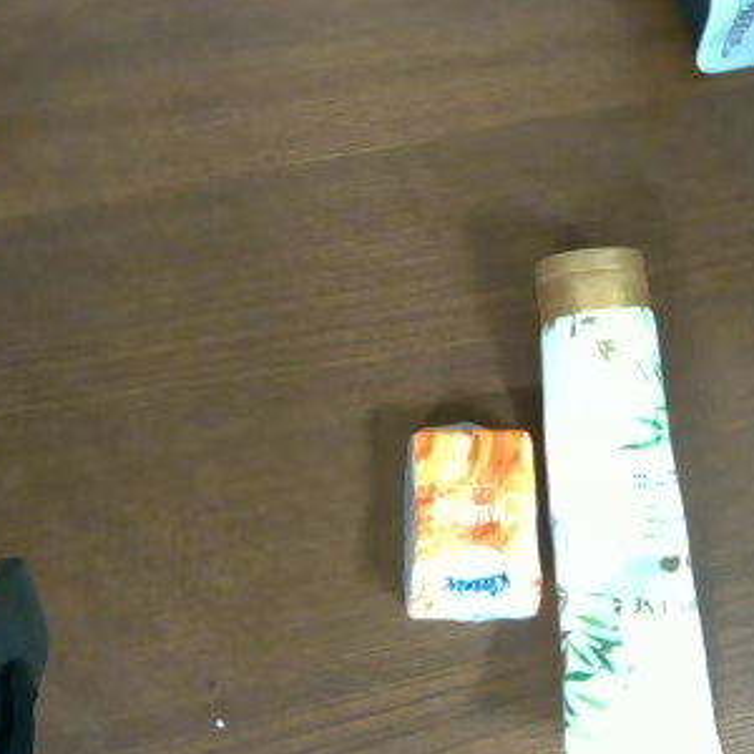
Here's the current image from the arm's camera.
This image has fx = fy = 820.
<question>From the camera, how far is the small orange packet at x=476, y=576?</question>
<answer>From the viewpoint of this photo, the small orange packet at x=476, y=576 is 13.1 inches away.</answer>
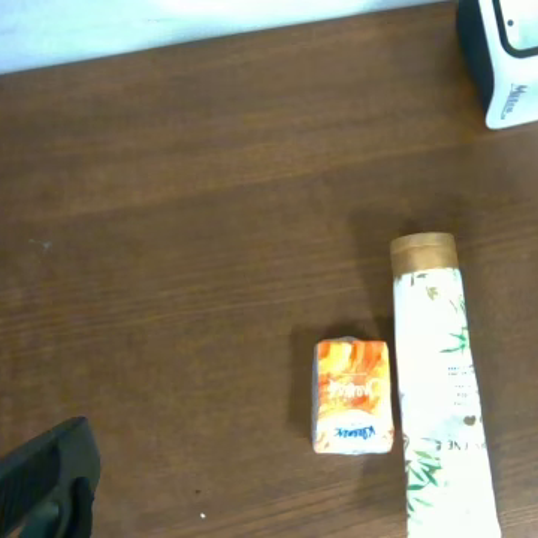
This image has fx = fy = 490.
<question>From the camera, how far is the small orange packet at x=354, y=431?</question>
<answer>From the viewpoint of this photo, the small orange packet at x=354, y=431 is 13.1 inches away.</answer>
